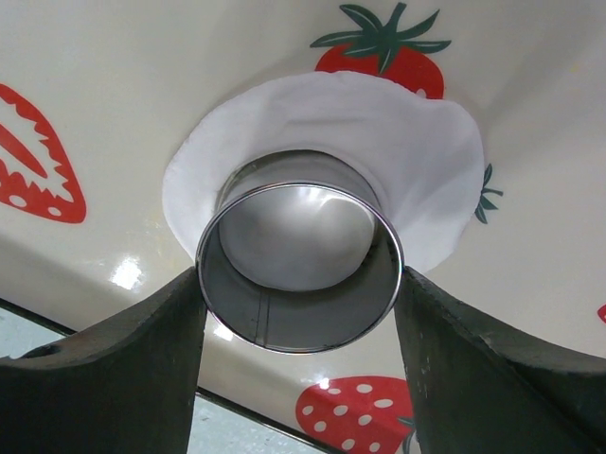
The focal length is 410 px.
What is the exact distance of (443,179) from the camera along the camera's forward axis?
14.5 cm

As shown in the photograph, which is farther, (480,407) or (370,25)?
(370,25)

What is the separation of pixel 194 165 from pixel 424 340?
0.10m

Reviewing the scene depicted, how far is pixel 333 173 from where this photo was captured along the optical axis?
13.4 centimetres

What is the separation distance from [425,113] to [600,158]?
2.72 inches

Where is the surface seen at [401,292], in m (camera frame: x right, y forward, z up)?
(0.031, 0.127, -0.021)

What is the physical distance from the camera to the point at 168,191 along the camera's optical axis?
0.15 meters

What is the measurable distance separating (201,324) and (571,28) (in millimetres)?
147

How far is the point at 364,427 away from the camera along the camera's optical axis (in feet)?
0.72

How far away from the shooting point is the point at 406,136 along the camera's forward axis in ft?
0.45

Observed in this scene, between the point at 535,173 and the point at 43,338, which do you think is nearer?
the point at 535,173

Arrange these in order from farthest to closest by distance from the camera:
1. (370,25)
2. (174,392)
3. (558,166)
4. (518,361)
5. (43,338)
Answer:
(43,338) → (558,166) → (370,25) → (174,392) → (518,361)

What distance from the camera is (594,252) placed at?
16.6 centimetres

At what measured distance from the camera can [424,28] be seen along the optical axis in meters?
0.12

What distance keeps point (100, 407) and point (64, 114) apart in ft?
0.37

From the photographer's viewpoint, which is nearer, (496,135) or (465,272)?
(496,135)

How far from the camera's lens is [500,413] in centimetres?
6.8

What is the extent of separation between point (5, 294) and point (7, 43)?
102 mm

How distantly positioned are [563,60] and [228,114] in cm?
11.0

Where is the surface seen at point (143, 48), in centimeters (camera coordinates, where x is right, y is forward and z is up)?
(-5.0, 12.8, 5.6)

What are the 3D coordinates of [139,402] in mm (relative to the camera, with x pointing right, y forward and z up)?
(-32, 79, -34)

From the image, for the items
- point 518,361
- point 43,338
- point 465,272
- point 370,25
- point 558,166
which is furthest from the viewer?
point 43,338

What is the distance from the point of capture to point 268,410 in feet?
0.68
